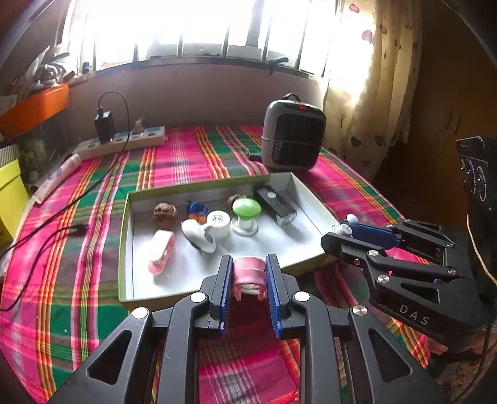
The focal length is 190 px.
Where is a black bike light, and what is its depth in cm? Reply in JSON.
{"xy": [275, 208], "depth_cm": 24.1}
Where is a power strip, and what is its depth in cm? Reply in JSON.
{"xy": [121, 142], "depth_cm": 34.9}
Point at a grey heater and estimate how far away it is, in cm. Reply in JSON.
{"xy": [292, 133], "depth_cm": 31.0}
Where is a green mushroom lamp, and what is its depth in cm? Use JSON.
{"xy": [245, 214], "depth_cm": 21.3}
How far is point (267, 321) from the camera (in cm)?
15.5
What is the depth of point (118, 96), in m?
0.388
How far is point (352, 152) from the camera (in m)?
0.720
